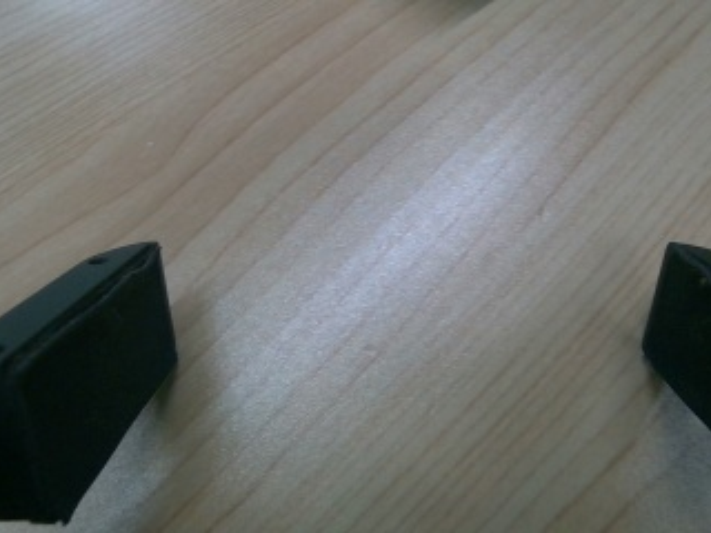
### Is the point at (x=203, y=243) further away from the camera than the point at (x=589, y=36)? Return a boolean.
false

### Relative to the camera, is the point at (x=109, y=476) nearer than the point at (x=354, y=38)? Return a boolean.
true

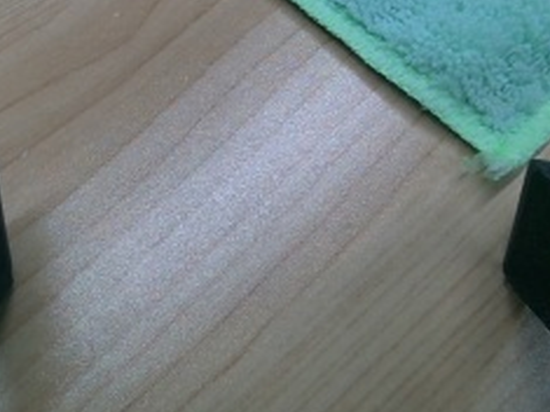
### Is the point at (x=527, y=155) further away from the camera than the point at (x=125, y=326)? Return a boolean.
true

